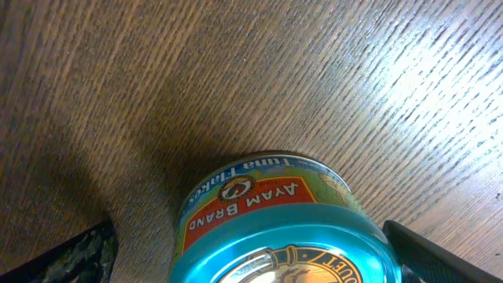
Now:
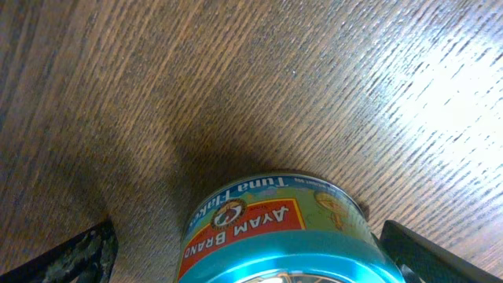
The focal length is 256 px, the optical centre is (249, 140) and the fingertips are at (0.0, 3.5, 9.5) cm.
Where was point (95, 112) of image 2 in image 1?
[45, 110]
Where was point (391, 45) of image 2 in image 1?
[336, 29]
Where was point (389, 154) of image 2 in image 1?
[346, 136]
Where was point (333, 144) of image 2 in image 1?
[291, 129]
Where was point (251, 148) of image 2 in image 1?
[210, 138]
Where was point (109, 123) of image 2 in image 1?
[61, 121]
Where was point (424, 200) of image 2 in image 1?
[383, 178]
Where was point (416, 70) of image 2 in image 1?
[363, 52]
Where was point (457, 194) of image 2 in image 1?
[413, 171]
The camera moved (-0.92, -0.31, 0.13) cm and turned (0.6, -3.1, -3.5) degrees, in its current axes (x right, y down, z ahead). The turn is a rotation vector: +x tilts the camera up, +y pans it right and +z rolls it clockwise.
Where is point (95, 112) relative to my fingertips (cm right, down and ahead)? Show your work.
In image 1: (45, 110)
Lens distortion: small
With the camera's turn undone = (45, 110) rotated by (-0.6, 3.1, 3.5) degrees = (69, 102)
Shift in x = 69 - 95 = -26 px
Pixels from centre = 69 - 249 = -180 px
Depth = (focal length · move right - pixels from centre · move ahead) / shift = (256 · (-0.92) - (-180) · 0.13) / (-26) = (-235.52 - (-23.4)) / (-26) = -212.12 / (-26) = 8.2 cm
Right of the camera = (x - centre x) · depth / focal length = (95 - 249) · 8.2 / 256 = -4.9 cm
Down from the camera = (y - centre y) · depth / focal length = (112 - 140) · 8.2 / 256 = -0.9 cm
From the fingertips = (right, down, depth) - fingertips = (-4.9, -0.9, 8.2) - (0.0, 3.5, 9.5) = (-4.9, -4.4, -1.3) cm
If I closed now, would that point be between the fingertips? no
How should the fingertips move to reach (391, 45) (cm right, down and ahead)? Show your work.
In image 1: (336, 29)
Lens distortion: small
With the camera's turn undone = (336, 29) rotated by (-0.6, 3.1, 3.5) degrees = (358, 36)
Shift in x = 358 - 391 = -33 px
Pixels from centre = 358 - 249 = 109 px
Depth = (focal length · move right - pixels from centre · move ahead) / shift = (256 · (-0.92) - 109 · 0.13) / (-33) = (-235.52 - 14.17) / (-33) = -249.69 / (-33) = 7.6 cm
Right of the camera = (x - centre x) · depth / focal length = (391 - 249) · 7.6 / 256 = 4.2 cm
Down from the camera = (y - centre y) · depth / focal length = (45 - 140) · 7.6 / 256 = -2.8 cm
From the fingertips = (right, down, depth) - fingertips = (4.2, -2.8, 7.6) - (0.0, 3.5, 9.5) = (4.2, -6.3, -1.9) cm
If I closed now, would that point be between the fingertips? no
